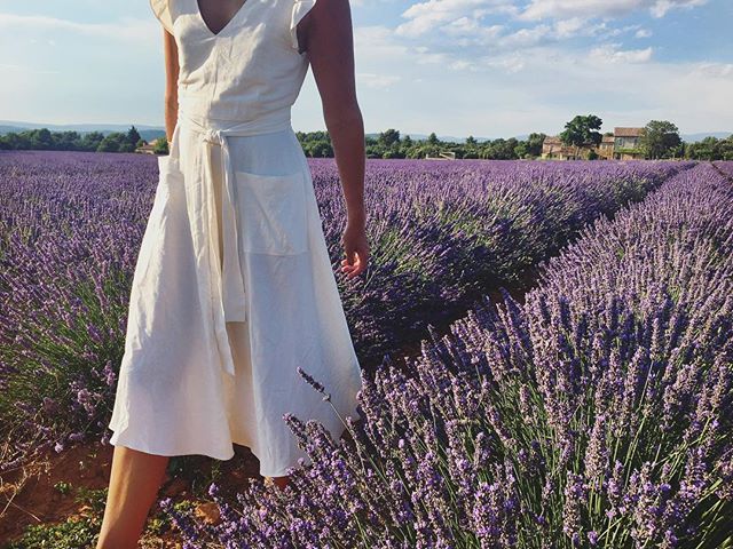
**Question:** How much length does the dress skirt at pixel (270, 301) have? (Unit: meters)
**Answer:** 0.714 meters

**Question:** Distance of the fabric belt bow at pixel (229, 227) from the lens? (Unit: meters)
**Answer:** 1.812 meters

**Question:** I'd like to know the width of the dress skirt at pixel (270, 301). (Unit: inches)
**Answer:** 18.8 inches

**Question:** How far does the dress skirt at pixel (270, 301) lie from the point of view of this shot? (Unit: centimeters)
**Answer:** 183.6 centimeters

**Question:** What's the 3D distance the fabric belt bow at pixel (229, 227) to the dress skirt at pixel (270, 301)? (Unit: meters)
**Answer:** 0.186 meters

